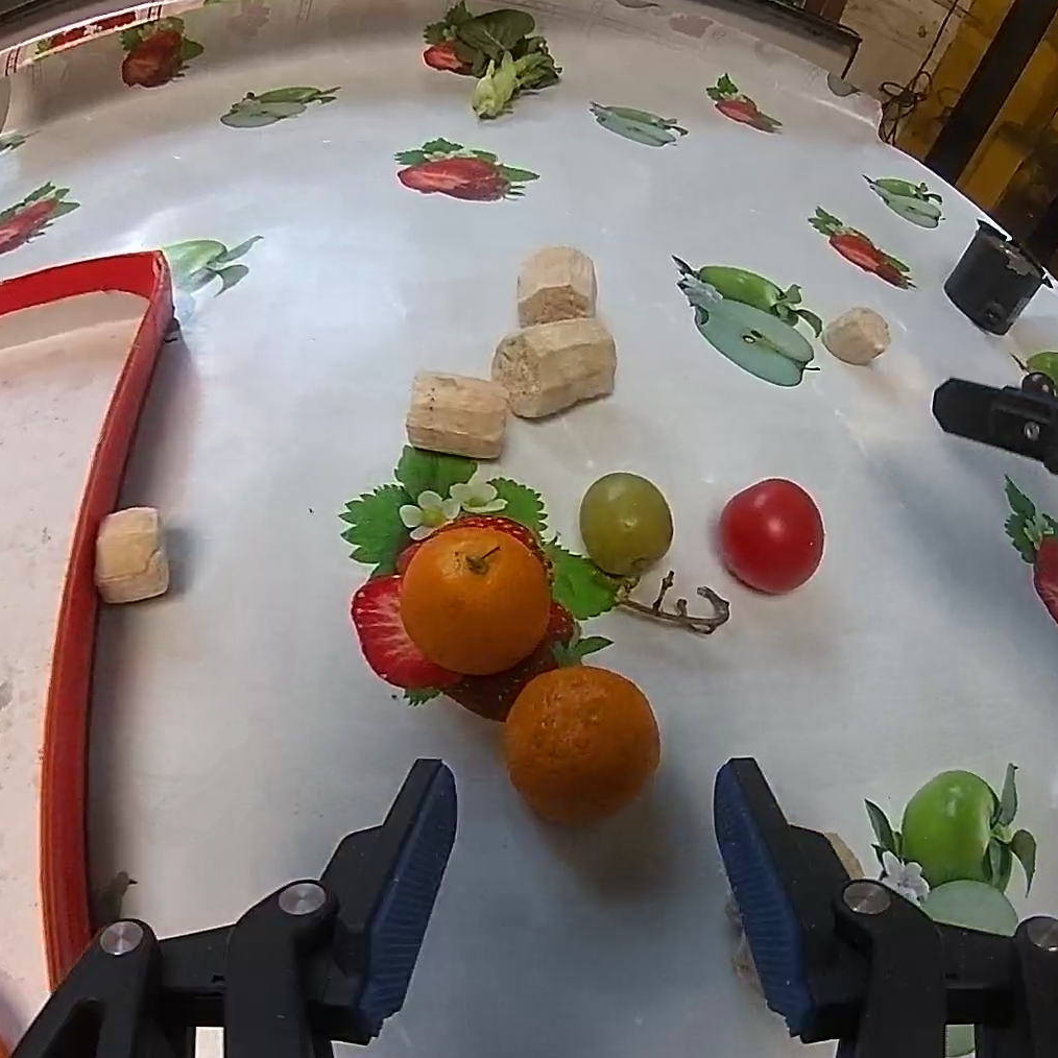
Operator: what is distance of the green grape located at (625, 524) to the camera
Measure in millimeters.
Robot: 169 mm.
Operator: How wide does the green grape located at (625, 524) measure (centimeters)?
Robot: 2.8 cm.
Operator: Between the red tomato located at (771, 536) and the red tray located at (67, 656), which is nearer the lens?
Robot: The red tray.
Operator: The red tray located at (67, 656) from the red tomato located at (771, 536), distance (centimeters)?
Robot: 18.3 cm.
